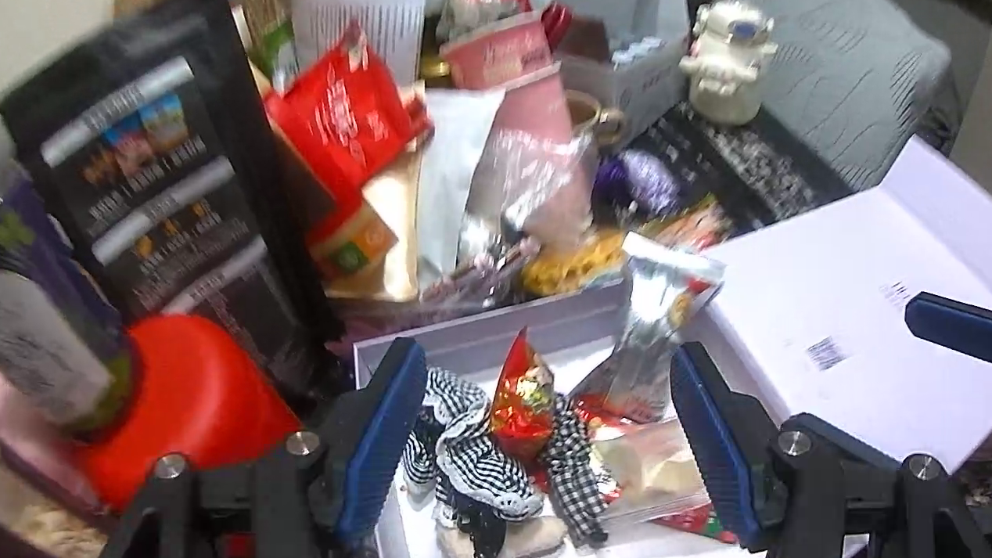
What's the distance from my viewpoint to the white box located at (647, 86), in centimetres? about 52.8 centimetres
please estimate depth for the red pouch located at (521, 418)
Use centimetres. about 22.8 centimetres
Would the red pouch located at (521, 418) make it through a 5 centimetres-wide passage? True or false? true
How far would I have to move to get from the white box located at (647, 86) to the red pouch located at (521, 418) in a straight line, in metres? about 0.415 metres
